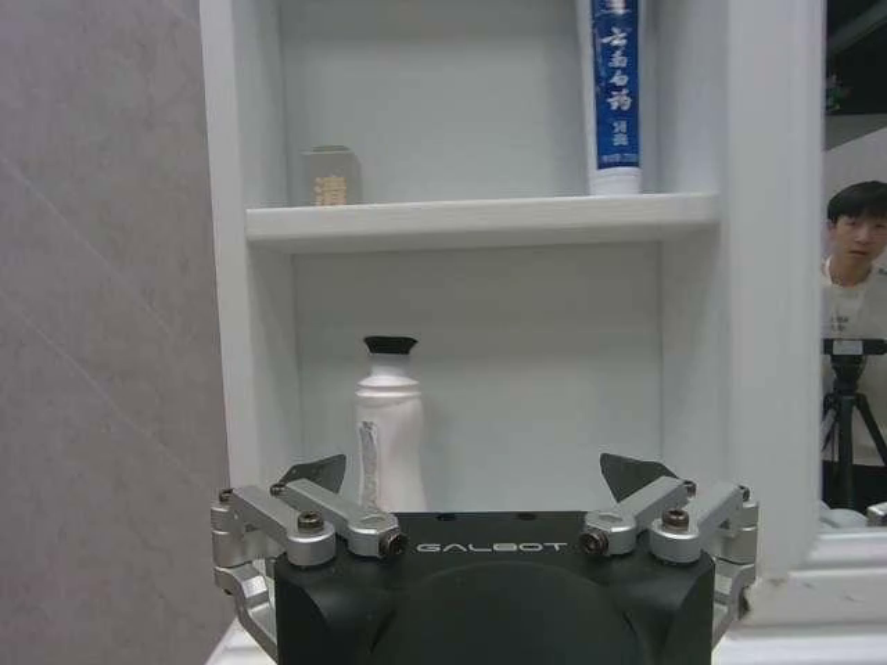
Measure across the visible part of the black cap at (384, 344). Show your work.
Actual size ≈ 2.9 cm
Opposite edges: (366, 344), (415, 344)
Size in the image = 415 − 366 = 49 px
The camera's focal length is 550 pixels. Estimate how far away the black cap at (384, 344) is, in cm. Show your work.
Depth = focal length × actual size ÷ size in the image = 550 × 2.9 ÷ 49 = 32.6 cm
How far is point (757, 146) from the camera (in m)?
0.281
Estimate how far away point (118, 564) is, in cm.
42.0
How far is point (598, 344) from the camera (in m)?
0.405
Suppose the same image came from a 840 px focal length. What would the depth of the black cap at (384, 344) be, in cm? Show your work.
Depth = focal length × actual size ÷ size in the image = 840 × 2.9 ÷ 49 = 49.7 cm
